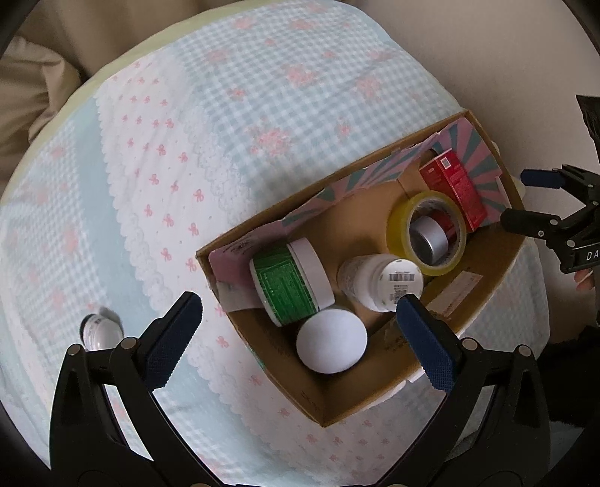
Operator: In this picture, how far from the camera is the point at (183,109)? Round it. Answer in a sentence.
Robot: Looking through the camera, the point at (183,109) is about 29 cm away.
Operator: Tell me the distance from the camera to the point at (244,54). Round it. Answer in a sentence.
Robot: The point at (244,54) appears at a camera distance of 32 cm.
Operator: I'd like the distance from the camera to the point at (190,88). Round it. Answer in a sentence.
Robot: The picture puts the point at (190,88) at a depth of 30 cm.
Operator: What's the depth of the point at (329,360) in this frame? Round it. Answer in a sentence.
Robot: Along the camera's viewing axis, the point at (329,360) is 20 cm out.
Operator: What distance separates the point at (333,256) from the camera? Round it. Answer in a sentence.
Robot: The z-distance from the camera to the point at (333,256) is 26 cm.
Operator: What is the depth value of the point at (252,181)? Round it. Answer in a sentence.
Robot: The point at (252,181) is at a depth of 28 cm.
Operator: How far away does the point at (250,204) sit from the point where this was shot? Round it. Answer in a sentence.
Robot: The depth of the point at (250,204) is 27 cm.
